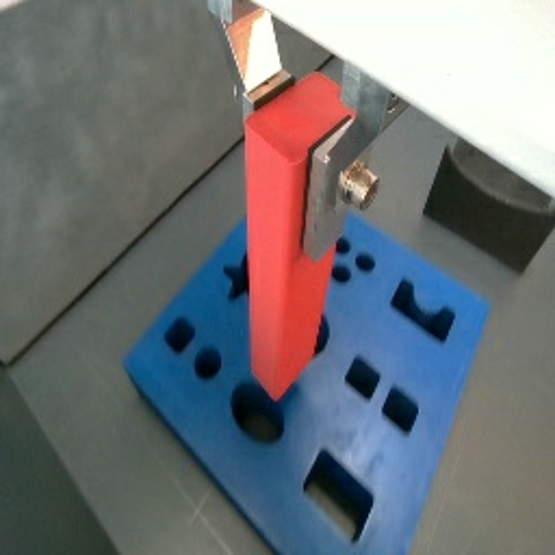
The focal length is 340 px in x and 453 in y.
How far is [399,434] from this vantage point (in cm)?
24.9

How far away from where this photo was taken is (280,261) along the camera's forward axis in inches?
5.88

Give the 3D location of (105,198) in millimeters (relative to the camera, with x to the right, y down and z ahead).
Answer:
(-187, -69, 381)

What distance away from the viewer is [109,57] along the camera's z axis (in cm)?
38.4

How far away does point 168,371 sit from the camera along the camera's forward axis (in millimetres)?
273

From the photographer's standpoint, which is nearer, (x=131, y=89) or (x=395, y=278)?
(x=395, y=278)

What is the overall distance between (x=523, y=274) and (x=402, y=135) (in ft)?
0.715

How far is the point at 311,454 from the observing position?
24.3 cm

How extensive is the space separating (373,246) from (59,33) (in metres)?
0.367

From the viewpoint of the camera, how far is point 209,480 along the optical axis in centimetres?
28.2

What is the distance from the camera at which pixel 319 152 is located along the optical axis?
0.379 feet

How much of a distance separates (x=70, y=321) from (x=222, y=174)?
9.03 inches

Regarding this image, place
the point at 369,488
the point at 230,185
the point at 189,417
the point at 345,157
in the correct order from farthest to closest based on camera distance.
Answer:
1. the point at 230,185
2. the point at 189,417
3. the point at 369,488
4. the point at 345,157

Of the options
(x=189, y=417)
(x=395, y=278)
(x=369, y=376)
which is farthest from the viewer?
(x=395, y=278)

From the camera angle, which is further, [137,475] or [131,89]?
[131,89]

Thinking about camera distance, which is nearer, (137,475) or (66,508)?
(66,508)

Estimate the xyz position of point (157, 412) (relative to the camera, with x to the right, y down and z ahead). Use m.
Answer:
(-0.097, 0.085, 0.287)

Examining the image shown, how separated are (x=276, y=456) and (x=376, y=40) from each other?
21.6 cm

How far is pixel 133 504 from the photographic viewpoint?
0.898ft

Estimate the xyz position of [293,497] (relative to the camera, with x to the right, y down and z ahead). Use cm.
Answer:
(1.5, 11.1, 23.0)

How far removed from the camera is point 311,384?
267 millimetres

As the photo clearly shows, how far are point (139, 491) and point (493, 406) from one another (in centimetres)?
31.8

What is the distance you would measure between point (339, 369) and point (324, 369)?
0.040 feet
